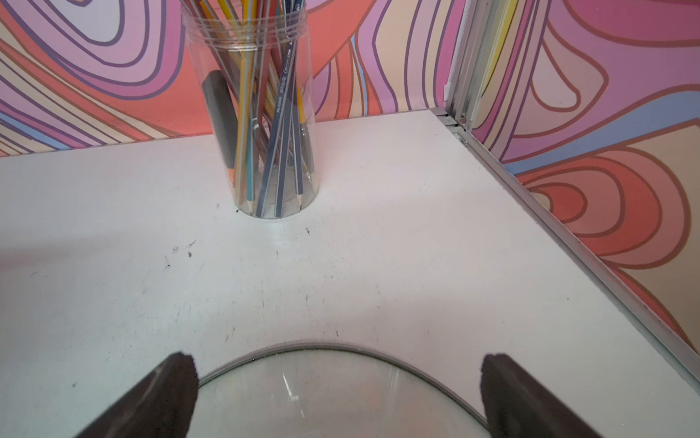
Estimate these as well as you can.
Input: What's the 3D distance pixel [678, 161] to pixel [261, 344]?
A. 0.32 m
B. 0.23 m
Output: A. 0.32 m
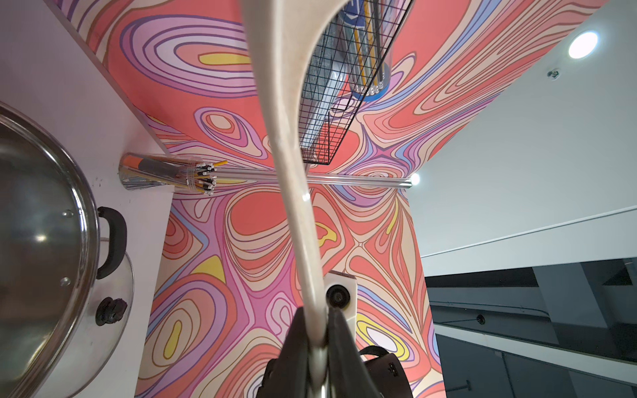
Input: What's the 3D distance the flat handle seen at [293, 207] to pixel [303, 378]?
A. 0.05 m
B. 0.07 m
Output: A. 0.05 m
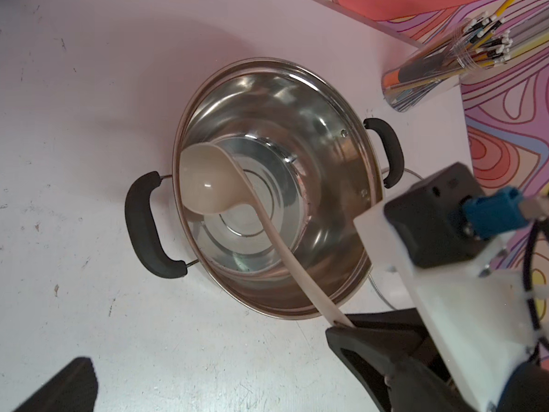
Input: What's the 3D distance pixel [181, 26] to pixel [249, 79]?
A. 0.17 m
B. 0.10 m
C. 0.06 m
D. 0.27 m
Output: A. 0.17 m
